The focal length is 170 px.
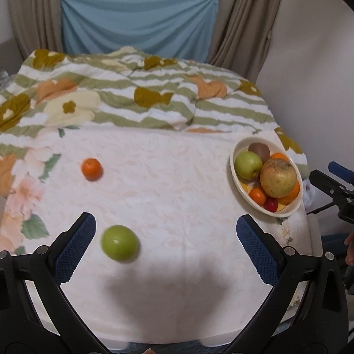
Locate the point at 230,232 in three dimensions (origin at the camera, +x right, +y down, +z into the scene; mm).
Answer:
(94, 97, 271)

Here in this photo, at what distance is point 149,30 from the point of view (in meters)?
0.969

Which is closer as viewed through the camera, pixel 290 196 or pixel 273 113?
pixel 290 196

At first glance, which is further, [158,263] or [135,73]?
[135,73]

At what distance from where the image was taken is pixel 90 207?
0.251m

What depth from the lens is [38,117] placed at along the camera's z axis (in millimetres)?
530

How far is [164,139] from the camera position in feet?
1.158

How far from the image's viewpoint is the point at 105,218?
0.248 metres

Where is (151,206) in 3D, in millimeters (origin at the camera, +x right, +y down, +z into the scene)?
(-41, 49, 273)

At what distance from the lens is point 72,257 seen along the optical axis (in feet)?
0.227

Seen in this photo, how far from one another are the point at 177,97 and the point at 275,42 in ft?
3.267

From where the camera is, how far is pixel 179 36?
1.034m

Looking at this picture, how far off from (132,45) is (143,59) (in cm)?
40.7

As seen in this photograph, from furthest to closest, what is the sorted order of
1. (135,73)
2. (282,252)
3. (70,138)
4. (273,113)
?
1. (273,113)
2. (135,73)
3. (70,138)
4. (282,252)

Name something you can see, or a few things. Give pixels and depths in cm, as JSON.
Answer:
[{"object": "small green fruit", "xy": [120, 243], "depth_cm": 19.1}, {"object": "green-striped quilt", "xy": [127, 90], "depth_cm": 66.1}, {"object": "pale floral cloth", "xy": [168, 177], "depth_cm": 30.7}, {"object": "mandarin", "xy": [91, 169], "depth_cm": 25.9}]

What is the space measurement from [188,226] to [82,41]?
5.353ft

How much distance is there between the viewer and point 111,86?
68.8cm

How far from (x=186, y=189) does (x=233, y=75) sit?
3.682 ft
